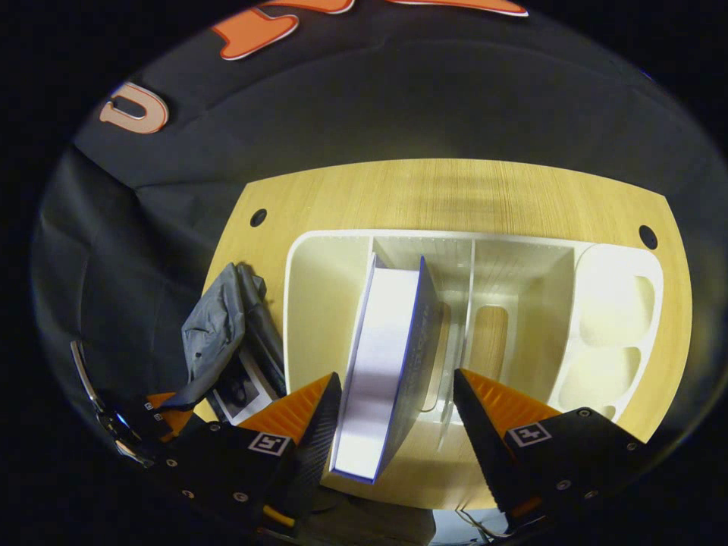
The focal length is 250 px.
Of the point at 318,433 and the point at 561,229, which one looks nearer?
the point at 318,433

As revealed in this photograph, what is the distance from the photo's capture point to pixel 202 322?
443mm

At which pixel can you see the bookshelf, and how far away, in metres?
(324, 250), 0.225 metres

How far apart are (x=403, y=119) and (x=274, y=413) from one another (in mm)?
418

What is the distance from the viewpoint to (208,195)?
675 mm

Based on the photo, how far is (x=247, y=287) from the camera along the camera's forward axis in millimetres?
441

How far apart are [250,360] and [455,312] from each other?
35.3 cm

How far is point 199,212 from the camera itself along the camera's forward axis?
718 millimetres

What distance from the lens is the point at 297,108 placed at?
11.67 inches

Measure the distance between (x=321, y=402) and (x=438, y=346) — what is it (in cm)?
22.9

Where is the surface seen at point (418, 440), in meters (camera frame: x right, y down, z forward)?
(0.071, 0.271, 0.260)

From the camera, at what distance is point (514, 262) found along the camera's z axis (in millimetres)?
180

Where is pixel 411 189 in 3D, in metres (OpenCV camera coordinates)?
(0.079, -0.165, 0.393)

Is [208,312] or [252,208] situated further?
[252,208]

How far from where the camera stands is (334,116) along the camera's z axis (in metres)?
0.317

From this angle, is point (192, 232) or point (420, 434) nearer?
point (420, 434)

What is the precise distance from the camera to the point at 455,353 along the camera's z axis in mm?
288

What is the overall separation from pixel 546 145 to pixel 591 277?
30.0 centimetres
